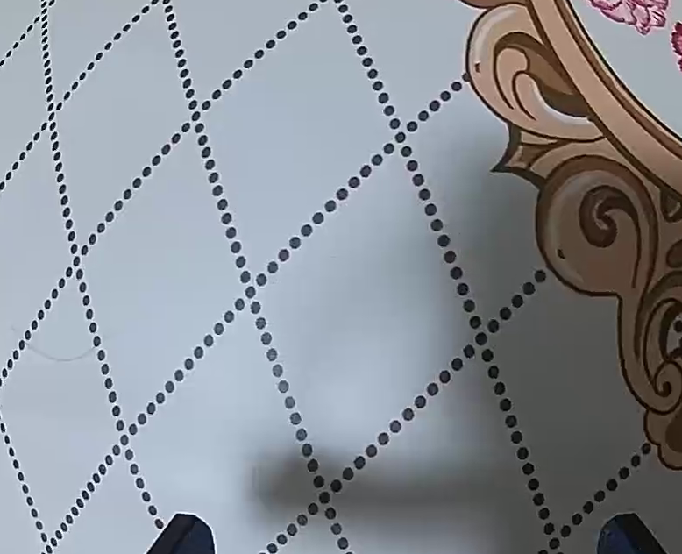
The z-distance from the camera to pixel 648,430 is 6.5 inches.
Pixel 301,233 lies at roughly 7.8 inches from the camera.
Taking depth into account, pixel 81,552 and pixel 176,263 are 5.4 inches apart.
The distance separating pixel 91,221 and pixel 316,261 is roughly 4.2 inches.
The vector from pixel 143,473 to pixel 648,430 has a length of 7.8 inches.
